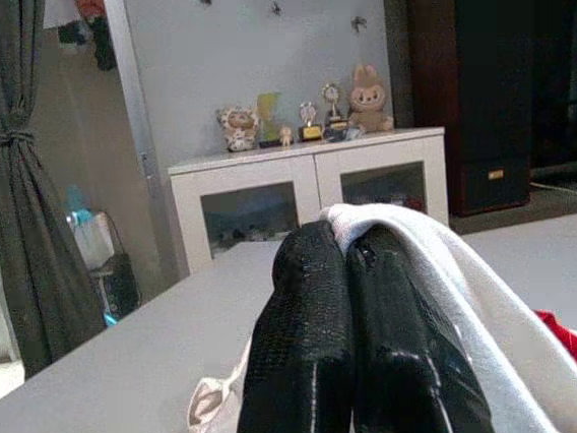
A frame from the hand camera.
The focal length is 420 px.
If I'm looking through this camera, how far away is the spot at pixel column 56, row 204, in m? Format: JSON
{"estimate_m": 1.198}
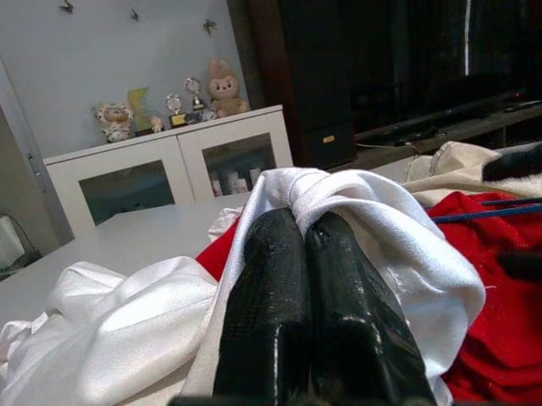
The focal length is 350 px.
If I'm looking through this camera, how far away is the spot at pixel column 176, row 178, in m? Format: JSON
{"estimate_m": 1.071}
